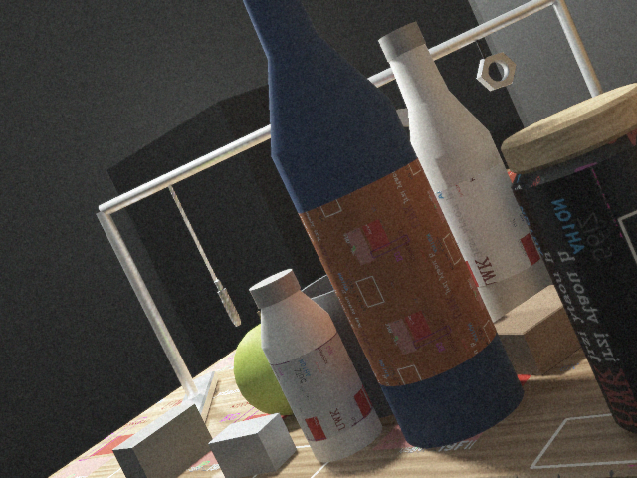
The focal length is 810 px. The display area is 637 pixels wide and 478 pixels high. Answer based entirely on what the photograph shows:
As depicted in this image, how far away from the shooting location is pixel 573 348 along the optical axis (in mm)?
492

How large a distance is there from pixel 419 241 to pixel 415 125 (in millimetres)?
164

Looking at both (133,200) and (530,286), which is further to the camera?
(133,200)

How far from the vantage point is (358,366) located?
1.746 feet

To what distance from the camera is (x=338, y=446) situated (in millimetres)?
498

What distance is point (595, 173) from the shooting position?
0.323m

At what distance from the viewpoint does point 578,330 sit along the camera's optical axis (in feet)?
1.180

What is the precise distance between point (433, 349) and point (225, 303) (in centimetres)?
38.1

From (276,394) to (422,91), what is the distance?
246 millimetres

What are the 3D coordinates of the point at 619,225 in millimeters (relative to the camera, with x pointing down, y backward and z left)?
(-5, -325, -121)

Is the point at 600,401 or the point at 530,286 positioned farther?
the point at 530,286

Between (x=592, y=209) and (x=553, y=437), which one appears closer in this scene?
(x=592, y=209)

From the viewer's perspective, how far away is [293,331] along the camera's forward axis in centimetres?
49.2

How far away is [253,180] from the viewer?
2.448m

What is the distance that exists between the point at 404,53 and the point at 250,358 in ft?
0.820

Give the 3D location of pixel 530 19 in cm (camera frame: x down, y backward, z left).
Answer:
(-29.2, -107.1, -28.2)

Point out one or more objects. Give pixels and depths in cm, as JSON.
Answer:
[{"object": "block", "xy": [253, 446], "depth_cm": 53.4}, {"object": "bottle", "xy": [466, 179], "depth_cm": 56.2}]

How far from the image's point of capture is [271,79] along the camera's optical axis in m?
0.450
